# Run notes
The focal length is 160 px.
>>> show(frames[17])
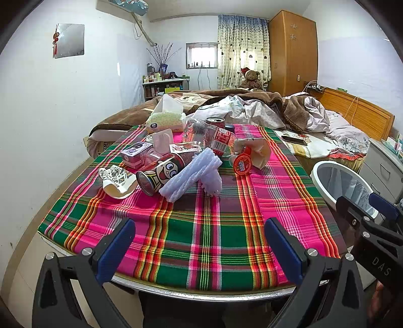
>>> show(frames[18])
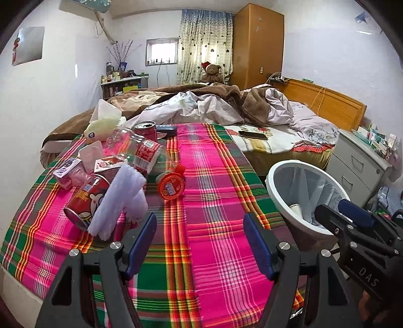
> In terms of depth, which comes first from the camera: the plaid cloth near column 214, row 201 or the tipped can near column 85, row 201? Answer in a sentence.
Between the plaid cloth near column 214, row 201 and the tipped can near column 85, row 201, the one closer to the camera is the tipped can.
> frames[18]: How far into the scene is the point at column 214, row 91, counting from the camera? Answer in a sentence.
From the lens, the point at column 214, row 91 is about 88.9 cm away.
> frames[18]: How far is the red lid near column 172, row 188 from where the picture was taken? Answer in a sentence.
The distance from the camera to the red lid near column 172, row 188 is 24.6 cm.
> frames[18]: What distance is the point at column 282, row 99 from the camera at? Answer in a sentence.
Seen from the camera, the point at column 282, row 99 lies at a depth of 97.7 cm.
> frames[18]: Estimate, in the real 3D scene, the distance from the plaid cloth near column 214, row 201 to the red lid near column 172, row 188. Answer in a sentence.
In the real scene, the plaid cloth near column 214, row 201 and the red lid near column 172, row 188 are separated by 7.2 cm, point to point.
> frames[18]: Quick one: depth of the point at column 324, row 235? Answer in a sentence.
The depth of the point at column 324, row 235 is 18.4 cm.
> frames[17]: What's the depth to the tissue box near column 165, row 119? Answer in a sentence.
The camera's distance to the tissue box near column 165, row 119 comes out to 50.5 cm.
